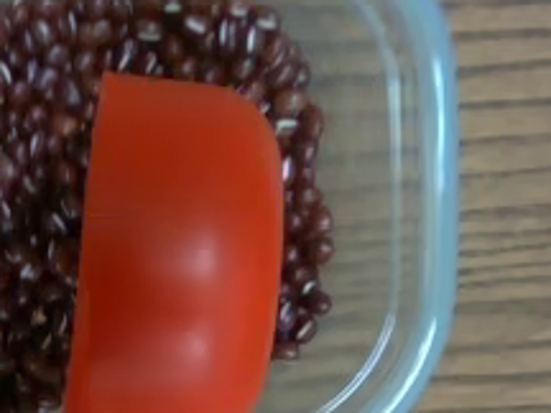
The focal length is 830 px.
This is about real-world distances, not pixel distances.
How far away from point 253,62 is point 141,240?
83 millimetres

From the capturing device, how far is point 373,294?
0.25 meters

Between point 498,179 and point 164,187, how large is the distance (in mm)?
161

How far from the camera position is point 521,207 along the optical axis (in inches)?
10.51

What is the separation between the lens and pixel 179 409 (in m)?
0.12

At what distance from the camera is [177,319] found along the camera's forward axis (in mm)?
120

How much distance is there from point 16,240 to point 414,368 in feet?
0.29

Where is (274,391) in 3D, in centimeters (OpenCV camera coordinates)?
(-0.1, 5.3, 23.8)

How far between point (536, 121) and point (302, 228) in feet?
0.33

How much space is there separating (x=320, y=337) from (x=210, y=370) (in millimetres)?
123

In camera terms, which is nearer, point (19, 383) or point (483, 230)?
point (19, 383)

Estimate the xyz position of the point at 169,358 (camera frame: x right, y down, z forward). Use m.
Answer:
(-0.016, 0.022, 0.120)

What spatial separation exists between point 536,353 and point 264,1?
13.6cm

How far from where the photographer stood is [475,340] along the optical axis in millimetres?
265

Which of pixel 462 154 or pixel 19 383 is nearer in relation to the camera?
pixel 19 383

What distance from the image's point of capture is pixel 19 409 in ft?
0.58

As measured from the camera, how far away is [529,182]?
267 millimetres

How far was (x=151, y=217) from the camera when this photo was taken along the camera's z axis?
4.79 inches

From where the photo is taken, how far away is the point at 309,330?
0.20m

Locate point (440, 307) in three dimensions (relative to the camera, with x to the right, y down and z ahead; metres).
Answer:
(0.031, 0.020, 0.173)
